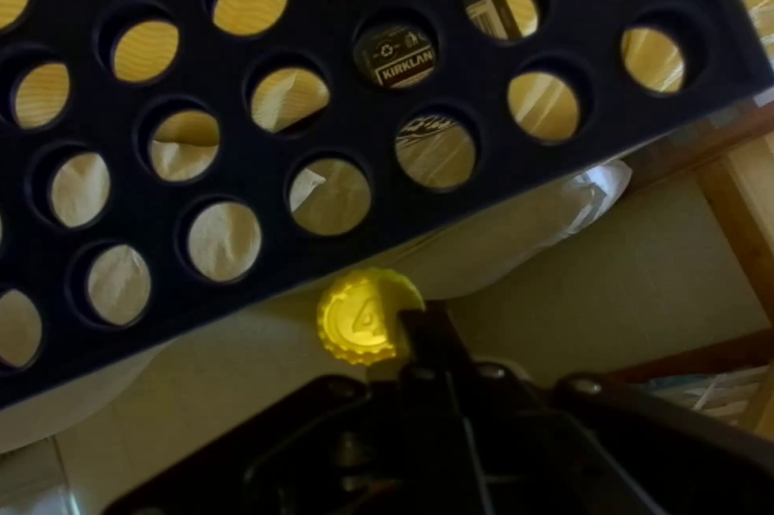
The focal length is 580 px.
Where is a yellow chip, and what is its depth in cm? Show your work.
Location: (361, 317)
Endpoints: (347, 362), (392, 269)
Apparent size = √((392 − 347)² + (362 − 269)²) = 103 px
Actual size ≈ 3.1 cm
Distance = focal length × actual size / apparent size = 580 × 3.1 / 103 = 17.5 cm
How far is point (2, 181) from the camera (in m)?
0.174
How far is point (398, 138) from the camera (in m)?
0.173
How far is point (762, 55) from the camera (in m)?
0.166
